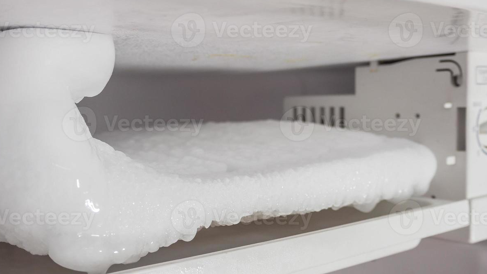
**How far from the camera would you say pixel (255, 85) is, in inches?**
Somewhere near 26.8 in.

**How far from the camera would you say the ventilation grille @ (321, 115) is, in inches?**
Somewhere near 24.7 in.

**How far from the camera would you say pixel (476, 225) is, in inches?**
Somewhere near 20.4 in.

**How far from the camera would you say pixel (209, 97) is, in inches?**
Somewhere near 25.3 in.

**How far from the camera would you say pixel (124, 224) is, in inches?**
Somewhere near 13.4 in.

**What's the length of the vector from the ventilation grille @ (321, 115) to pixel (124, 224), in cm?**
About 32.5 cm apart.

